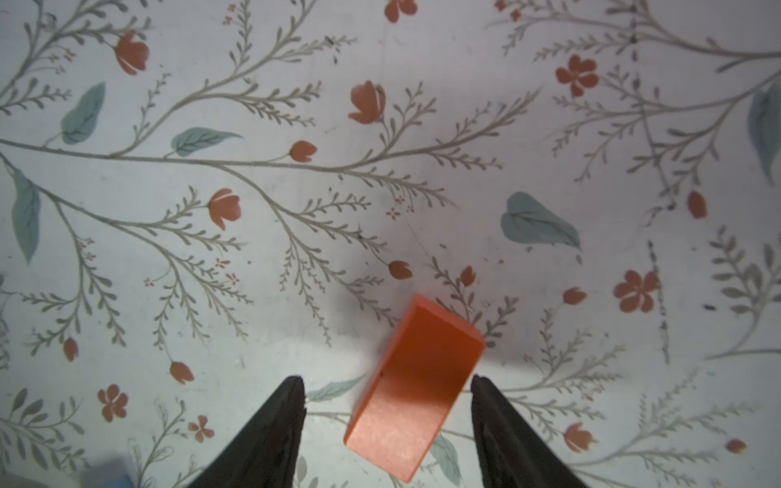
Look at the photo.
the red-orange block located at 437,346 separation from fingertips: 0.024 metres
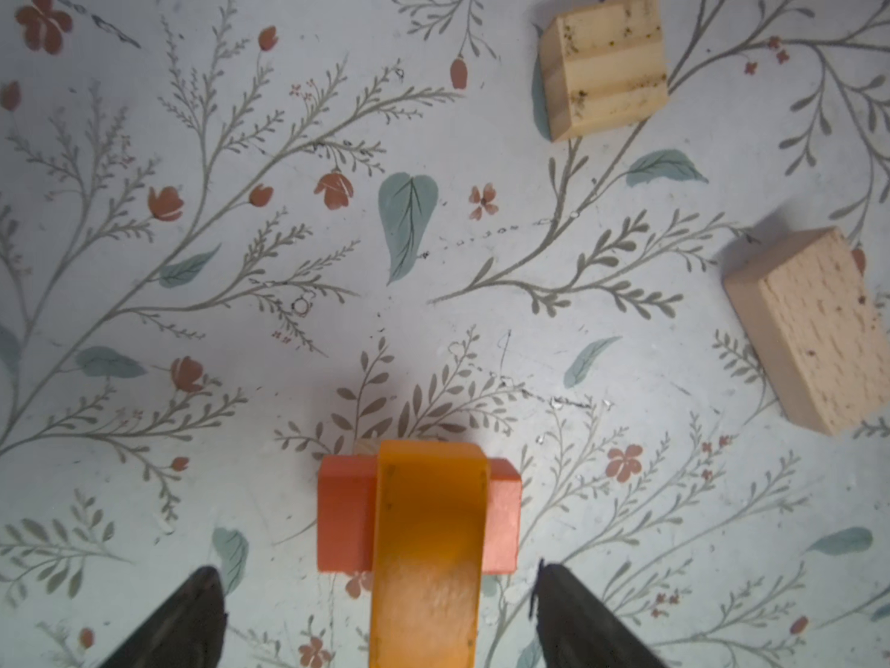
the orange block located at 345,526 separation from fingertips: 0.028 metres
